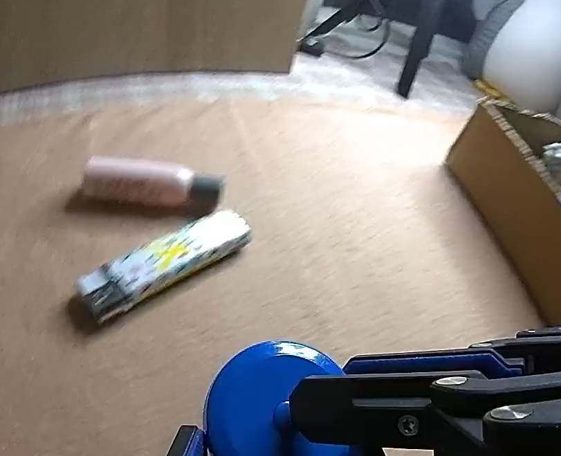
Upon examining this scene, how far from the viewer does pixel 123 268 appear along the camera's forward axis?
0.174m

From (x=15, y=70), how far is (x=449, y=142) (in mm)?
359

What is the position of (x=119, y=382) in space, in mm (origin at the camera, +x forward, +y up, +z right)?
(149, -58, -63)

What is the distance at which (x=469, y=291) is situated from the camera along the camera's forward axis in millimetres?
234

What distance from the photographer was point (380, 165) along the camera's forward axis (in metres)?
0.296

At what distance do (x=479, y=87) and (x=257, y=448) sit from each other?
21.89 inches

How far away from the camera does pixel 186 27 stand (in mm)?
305

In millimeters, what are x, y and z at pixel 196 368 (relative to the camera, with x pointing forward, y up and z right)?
(162, -55, -34)

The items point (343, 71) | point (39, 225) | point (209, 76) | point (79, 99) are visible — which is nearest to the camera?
point (39, 225)

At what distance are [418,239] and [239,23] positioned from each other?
22.0cm

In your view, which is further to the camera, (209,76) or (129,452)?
(209,76)

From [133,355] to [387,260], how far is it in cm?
14.3

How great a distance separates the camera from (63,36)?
0.267m

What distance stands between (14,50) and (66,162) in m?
0.126

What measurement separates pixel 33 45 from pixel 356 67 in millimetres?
304

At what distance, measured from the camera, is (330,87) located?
0.370m

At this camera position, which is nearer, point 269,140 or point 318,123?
point 269,140

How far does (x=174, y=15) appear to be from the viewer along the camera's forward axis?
295 millimetres

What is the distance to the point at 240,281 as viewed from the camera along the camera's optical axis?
19.7cm

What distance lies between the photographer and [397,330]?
20.0 centimetres

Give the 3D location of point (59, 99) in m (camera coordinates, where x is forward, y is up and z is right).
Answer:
(0.273, 0.102, -0.157)

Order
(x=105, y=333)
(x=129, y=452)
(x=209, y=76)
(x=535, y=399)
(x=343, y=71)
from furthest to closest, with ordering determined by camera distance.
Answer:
1. (x=343, y=71)
2. (x=209, y=76)
3. (x=105, y=333)
4. (x=129, y=452)
5. (x=535, y=399)

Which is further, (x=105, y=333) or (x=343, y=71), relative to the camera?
(x=343, y=71)
